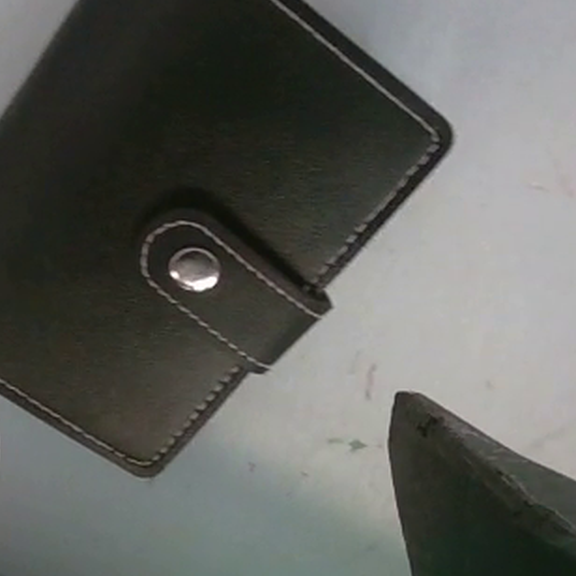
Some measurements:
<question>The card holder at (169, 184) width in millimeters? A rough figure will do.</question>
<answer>76 mm</answer>
